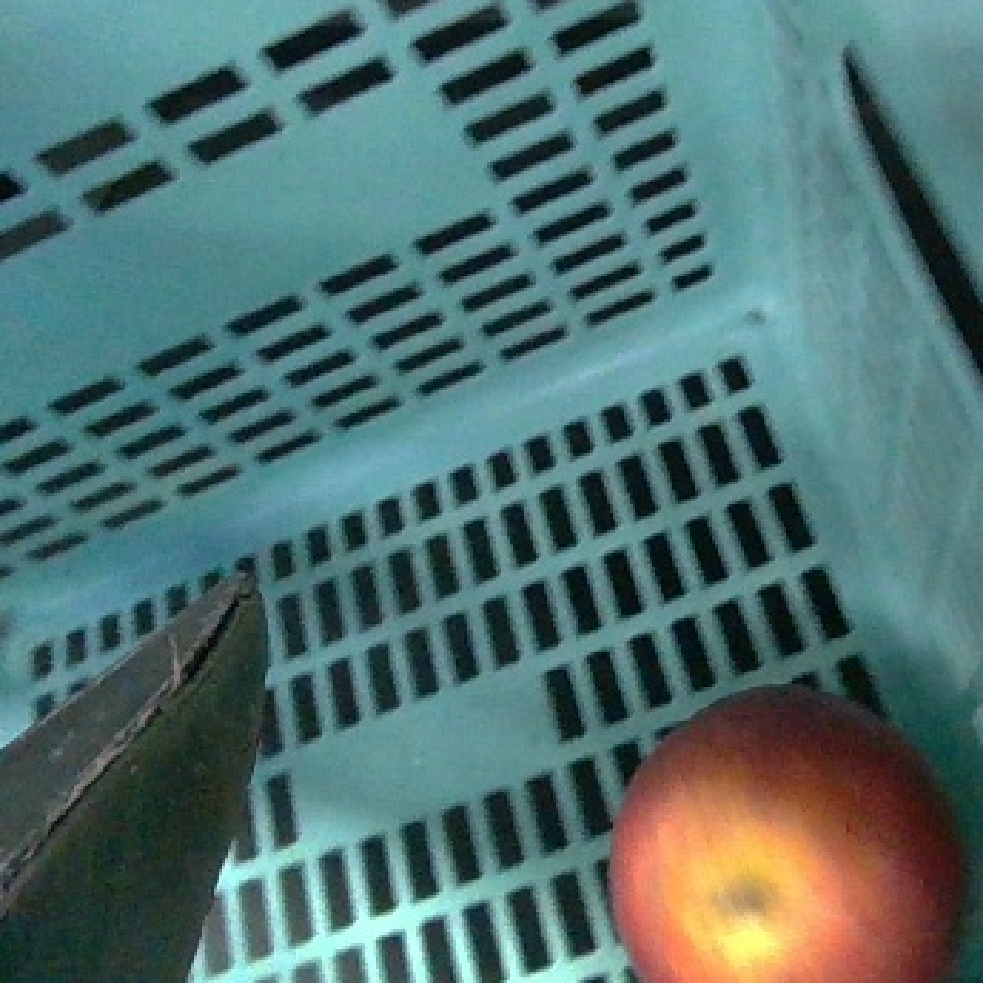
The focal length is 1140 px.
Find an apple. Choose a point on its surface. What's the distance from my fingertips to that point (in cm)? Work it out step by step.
Where the fingertips would meet: pixel (728, 624), depth ≈ 10.0 cm
Apple: pixel (787, 841), depth ≈ 22.7 cm
Forward = object depth - fingertip depth = 22.7 - 10.0 = 12.7 cm
Right of the fingertips ≈ 2.2 cm
Down from the fingertips ≈ 7.2 cm
Total distance = sqrt(forward^2 + right^2 + down^2) = sqrt(12.7^2 + 2.2^2 + 7.2^2) = 14.8 cm
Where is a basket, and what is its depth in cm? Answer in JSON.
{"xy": [534, 220], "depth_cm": 31.8}
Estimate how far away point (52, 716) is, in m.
0.08
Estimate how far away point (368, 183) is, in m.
0.29
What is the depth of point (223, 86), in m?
0.26
